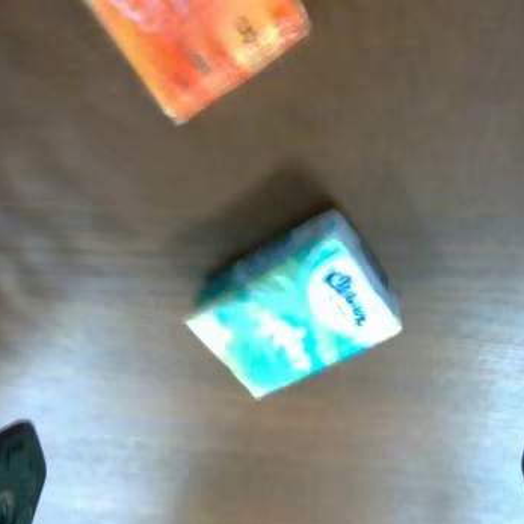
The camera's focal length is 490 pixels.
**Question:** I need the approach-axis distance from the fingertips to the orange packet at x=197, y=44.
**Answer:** 0.093 m

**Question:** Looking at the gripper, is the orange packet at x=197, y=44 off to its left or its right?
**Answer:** Left

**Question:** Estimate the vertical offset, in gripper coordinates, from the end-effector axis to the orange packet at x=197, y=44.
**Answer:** Up by 0.069 m

